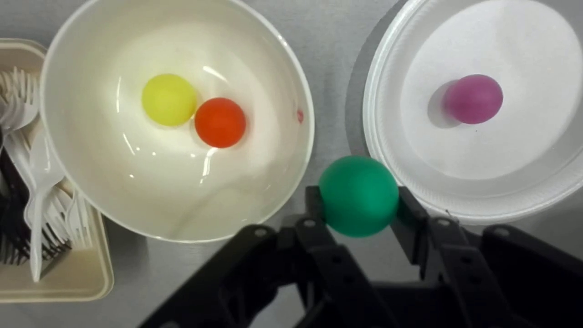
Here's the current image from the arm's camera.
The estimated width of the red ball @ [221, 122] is four centimetres.
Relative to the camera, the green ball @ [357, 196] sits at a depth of fifteen centimetres.
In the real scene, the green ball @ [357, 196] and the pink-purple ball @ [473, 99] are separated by sixteen centimetres, point to point.
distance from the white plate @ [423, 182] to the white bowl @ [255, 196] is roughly sixteen centimetres
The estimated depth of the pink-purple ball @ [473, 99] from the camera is twenty-five centimetres.
